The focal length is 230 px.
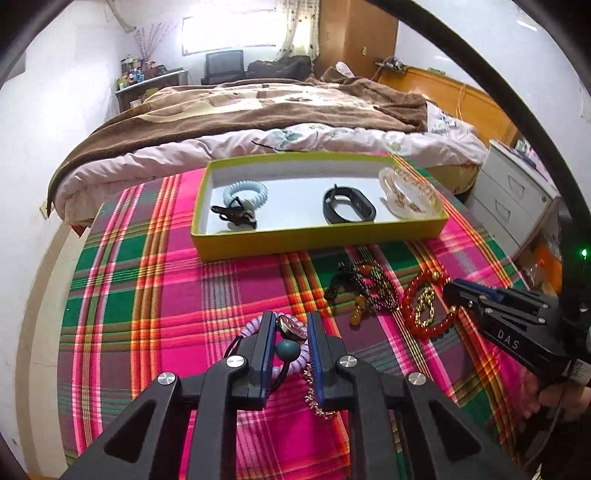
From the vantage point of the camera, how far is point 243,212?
0.715 feet

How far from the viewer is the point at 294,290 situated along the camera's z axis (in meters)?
0.19

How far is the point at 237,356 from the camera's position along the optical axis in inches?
2.96

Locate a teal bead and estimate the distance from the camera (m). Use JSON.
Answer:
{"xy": [289, 349], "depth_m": 0.103}

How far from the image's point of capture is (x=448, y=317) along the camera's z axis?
17.2 cm

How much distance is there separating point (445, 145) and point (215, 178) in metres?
0.93

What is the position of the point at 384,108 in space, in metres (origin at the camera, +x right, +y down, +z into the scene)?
(0.506, -0.835, 0.984)

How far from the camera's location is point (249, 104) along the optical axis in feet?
2.58

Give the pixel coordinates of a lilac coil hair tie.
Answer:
(255, 329)

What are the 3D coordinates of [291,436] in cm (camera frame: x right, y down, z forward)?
(-0.1, 11.6, 11.5)

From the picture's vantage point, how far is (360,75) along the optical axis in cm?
150.6

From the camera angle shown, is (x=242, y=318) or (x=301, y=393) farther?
(x=242, y=318)

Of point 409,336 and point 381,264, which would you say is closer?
point 409,336

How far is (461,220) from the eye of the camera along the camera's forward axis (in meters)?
0.28

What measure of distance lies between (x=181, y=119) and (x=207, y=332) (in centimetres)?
82.2

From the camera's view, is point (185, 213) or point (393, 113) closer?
point (185, 213)

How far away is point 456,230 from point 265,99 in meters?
1.03

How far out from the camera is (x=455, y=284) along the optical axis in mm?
174

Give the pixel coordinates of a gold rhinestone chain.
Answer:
[312,403]

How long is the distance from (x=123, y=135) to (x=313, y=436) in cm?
87.7
